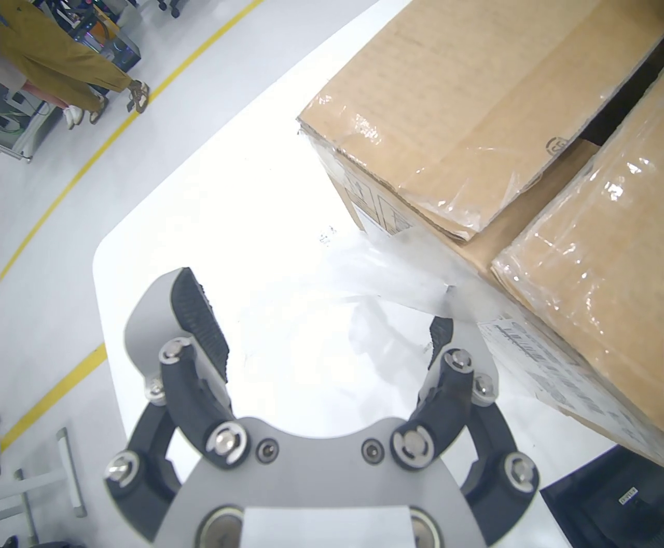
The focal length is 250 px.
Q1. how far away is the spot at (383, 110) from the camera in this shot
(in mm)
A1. approx. 123 millimeters

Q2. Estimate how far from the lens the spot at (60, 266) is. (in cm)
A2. approx. 160.6 centimeters

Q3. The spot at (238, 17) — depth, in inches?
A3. approx. 60.4 inches

